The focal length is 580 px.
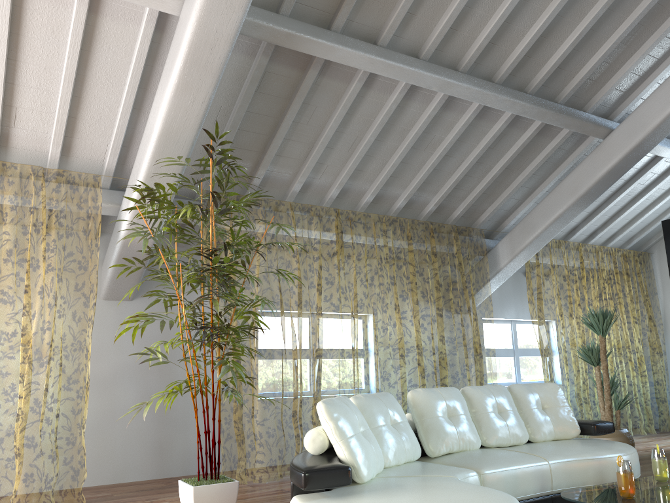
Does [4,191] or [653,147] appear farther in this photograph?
[4,191]

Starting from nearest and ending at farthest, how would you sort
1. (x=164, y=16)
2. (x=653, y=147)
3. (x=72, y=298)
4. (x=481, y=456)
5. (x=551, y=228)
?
(x=481, y=456) → (x=164, y=16) → (x=653, y=147) → (x=551, y=228) → (x=72, y=298)

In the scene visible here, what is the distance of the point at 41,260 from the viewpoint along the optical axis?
1055 centimetres

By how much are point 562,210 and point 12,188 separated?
31.5 ft

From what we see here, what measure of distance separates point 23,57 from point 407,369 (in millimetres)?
8493

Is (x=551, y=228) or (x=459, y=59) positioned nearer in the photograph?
(x=459, y=59)

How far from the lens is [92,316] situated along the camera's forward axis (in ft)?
32.9

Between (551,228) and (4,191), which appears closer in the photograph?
(551,228)

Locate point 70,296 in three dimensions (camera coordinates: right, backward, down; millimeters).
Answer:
(-4884, -10707, 827)

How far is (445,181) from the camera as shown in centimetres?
628

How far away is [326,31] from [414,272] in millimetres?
11814

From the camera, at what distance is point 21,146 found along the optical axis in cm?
454

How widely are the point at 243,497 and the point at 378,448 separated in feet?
6.10

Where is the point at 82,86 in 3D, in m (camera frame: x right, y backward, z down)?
(-1.85, -4.26, -1.21)

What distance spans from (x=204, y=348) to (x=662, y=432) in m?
7.06

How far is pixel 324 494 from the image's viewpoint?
8.54 ft

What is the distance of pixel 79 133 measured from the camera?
4.59 metres

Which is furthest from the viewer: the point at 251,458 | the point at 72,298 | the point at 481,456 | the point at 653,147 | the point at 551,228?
the point at 72,298

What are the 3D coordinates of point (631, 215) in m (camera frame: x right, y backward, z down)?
(4.06, -7.96, -0.49)

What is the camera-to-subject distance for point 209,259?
148 inches

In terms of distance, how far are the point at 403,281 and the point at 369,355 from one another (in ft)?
5.28

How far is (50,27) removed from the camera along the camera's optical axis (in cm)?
386

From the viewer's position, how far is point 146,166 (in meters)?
4.28
